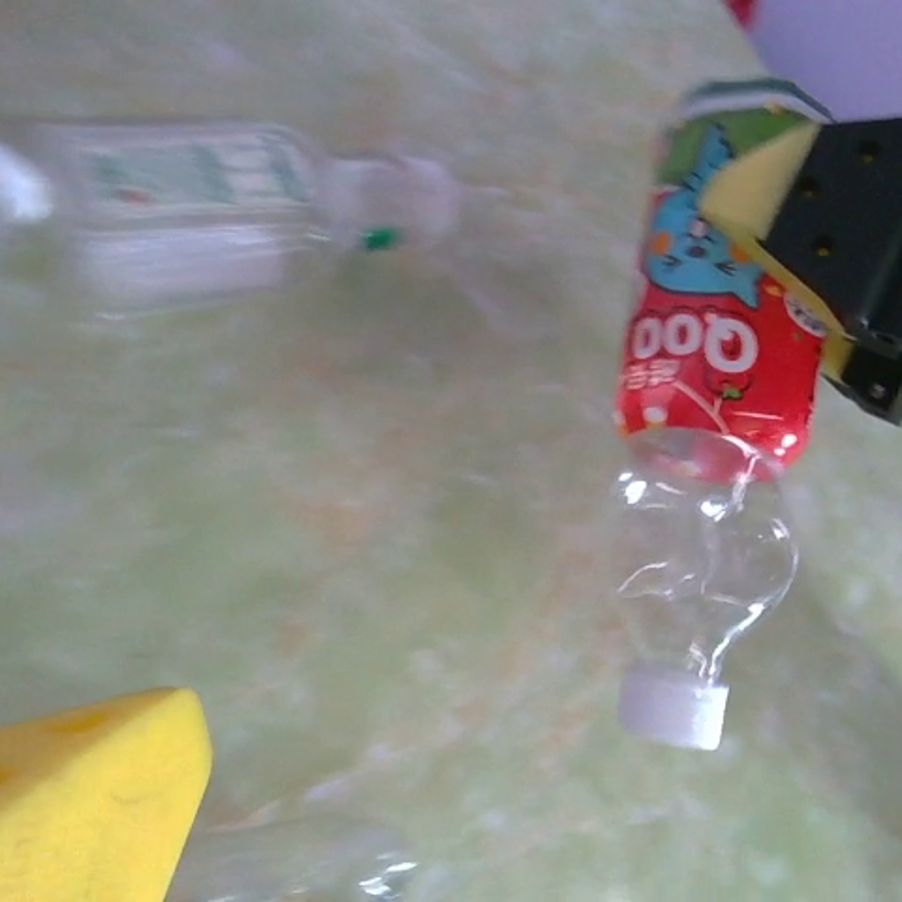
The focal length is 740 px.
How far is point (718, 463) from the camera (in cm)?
21.2
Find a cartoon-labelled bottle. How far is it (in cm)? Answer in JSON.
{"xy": [720, 352], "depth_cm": 21.2}
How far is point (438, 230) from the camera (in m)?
0.351
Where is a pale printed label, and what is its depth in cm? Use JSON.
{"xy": [248, 170], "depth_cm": 28.1}
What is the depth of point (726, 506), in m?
0.210
